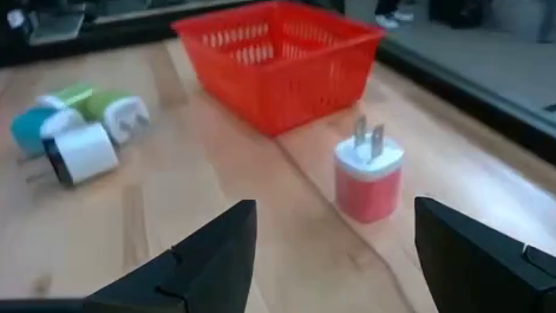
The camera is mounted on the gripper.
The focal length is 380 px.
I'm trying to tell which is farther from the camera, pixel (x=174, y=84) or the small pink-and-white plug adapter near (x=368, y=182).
That would be pixel (x=174, y=84).
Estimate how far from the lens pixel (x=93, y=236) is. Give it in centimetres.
Estimated at 21.0 centimetres.
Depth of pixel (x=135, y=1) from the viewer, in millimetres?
Looks like 1452 millimetres.
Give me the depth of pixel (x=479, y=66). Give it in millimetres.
2372 millimetres or so.
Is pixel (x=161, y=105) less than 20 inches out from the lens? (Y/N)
Y
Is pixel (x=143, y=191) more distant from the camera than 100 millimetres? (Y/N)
Y
